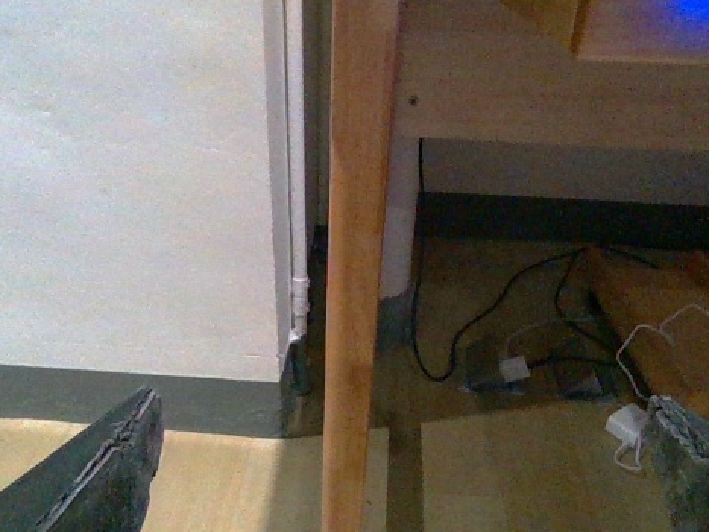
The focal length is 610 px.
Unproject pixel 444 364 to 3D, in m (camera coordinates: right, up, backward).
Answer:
(0.170, -0.187, -1.152)

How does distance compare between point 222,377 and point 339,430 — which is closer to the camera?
point 339,430

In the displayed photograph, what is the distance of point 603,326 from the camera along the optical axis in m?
1.289

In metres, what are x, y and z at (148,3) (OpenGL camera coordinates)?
(-0.210, 0.266, -0.620)

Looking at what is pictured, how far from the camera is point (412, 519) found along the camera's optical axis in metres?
0.845

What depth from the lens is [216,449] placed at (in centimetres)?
92.7

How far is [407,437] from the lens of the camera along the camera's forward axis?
98.4 centimetres

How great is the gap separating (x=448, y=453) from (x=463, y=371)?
21.0 centimetres

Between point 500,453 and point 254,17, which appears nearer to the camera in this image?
point 254,17

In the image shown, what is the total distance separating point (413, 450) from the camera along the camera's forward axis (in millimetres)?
959

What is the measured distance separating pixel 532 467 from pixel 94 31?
2.762 ft

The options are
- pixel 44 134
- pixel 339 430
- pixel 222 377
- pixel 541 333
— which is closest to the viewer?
pixel 339 430

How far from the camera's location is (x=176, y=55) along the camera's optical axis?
64.6 cm

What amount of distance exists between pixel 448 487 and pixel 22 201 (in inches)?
27.68

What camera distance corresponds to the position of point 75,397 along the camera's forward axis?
0.893 meters

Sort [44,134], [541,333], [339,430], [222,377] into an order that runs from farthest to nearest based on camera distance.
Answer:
[541,333] > [222,377] > [44,134] > [339,430]

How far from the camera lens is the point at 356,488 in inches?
21.94

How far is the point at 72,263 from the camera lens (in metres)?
0.776

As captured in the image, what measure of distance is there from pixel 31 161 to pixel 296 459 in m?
0.554

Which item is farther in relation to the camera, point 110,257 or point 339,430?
point 110,257

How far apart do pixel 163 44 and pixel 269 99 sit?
0.403ft

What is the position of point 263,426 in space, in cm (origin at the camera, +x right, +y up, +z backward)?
(-13.9, -24.4, -91.3)

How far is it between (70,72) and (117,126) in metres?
0.072
